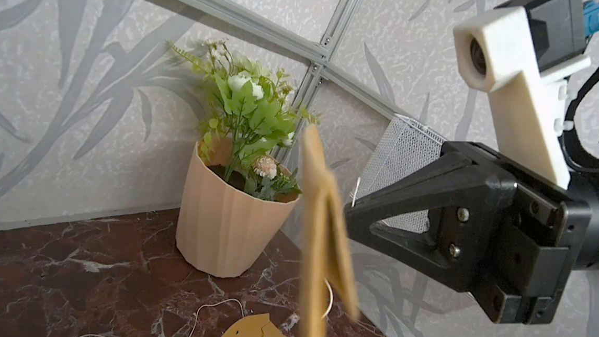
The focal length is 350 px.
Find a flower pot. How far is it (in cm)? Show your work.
Location: (227, 224)
Opposite edges: (182, 198), (267, 244)
Size in pixels = sqrt((267 - 182)^2 + (244 - 198)^2) = 97 px
Actual size ≈ 16.2 cm
Depth = focal length * actual size / size in pixels = 350 * 16.2 / 97 = 58.5 cm
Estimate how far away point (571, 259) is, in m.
0.165
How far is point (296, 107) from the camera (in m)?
0.888
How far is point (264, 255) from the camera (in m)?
0.769
